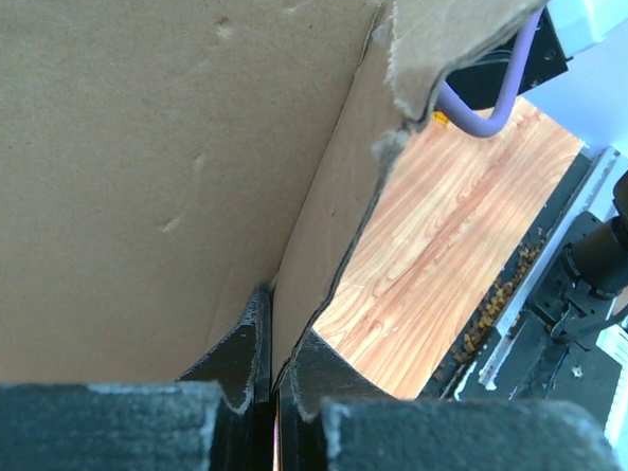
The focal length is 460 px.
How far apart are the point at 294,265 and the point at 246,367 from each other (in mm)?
35

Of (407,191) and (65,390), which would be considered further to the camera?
(407,191)

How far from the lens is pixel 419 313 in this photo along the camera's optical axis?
1.300ft

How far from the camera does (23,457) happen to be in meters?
0.029

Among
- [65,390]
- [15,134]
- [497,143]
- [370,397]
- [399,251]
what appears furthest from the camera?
[497,143]

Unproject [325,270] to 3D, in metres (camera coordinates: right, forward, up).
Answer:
(0.002, 0.084, -0.006)

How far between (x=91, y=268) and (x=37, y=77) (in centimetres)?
6.0

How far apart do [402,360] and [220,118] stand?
0.297 metres

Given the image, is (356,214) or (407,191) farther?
(407,191)

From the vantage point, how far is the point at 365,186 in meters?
0.074

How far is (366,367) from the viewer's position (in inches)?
13.65

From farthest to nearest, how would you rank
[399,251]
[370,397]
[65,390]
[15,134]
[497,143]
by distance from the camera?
[497,143] > [399,251] > [15,134] > [370,397] > [65,390]

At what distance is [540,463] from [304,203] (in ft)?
0.310

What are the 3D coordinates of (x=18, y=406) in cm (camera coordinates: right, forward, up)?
(-2.1, 3.1, -1.2)

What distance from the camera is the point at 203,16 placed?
0.098 metres

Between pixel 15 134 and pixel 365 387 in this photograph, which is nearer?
pixel 365 387

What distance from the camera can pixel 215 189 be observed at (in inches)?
4.80

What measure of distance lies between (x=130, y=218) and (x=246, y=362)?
64 millimetres

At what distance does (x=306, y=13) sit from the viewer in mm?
97

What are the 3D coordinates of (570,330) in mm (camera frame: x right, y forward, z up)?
(238, 441, -89)

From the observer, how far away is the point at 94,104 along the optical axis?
10.9 centimetres

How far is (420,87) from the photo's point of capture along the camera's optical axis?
6.6cm
